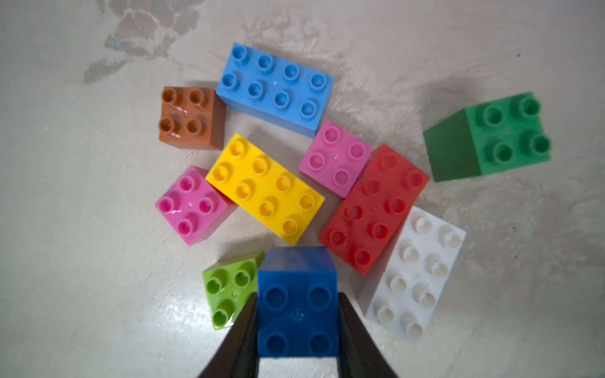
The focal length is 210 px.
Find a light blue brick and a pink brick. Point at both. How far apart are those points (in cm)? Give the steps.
Light blue brick: at (275, 88), depth ≈ 12.7 cm
Pink brick: at (191, 204), depth ≈ 12.6 cm
Offset across the image ≈ 8.1 cm
Depth offset = 12.7 - 12.6 = 0.1 cm
Total distance = sqrt(offset across the image^2 + depth offset^2) = sqrt(8.1^2 + 0.1^2) = 8.1 cm
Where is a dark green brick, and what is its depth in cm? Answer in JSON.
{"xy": [487, 137], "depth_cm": 9.9}
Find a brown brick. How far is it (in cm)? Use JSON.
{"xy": [191, 117], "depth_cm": 12.9}
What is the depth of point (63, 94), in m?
0.155
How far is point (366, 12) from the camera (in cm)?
14.7
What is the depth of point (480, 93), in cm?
13.9
